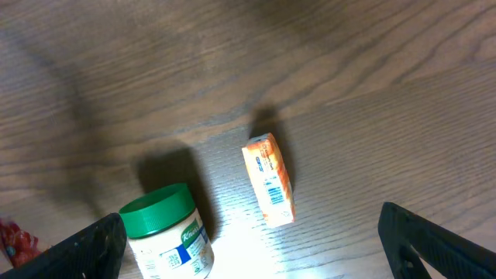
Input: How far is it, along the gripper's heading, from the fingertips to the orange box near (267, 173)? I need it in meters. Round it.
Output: 0.10 m.
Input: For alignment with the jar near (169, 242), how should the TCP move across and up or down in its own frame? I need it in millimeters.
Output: 64 mm left, 95 mm down.
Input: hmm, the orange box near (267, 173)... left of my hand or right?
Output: Right.
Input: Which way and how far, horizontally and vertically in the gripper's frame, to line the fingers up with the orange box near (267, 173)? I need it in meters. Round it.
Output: 0.02 m right, 0.04 m down.
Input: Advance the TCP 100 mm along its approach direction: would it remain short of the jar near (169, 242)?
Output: No.
